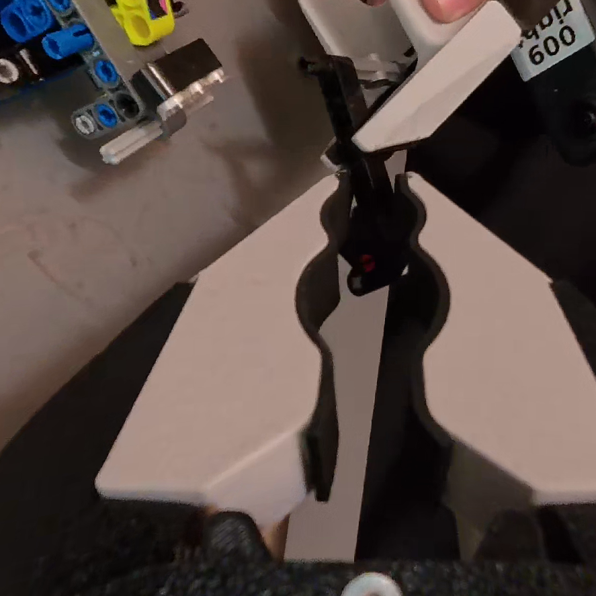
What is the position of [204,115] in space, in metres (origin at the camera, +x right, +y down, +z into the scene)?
(-0.030, -0.065, 0.190)

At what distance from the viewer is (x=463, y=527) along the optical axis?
19.9 cm

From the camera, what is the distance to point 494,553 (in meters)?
0.058

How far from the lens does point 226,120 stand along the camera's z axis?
7.82 inches

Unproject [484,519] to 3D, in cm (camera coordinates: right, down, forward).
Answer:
(2.5, 2.8, 7.2)

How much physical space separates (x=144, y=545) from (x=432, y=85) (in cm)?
12.1

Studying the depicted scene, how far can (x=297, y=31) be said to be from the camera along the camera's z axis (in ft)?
0.784

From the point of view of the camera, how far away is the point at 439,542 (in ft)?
0.792

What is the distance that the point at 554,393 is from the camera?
74 mm

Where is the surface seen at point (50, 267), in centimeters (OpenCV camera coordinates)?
(-5.9, -0.9, 14.6)

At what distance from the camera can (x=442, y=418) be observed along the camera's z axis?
7.2 centimetres

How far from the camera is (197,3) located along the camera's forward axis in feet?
0.635

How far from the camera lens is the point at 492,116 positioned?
336 mm
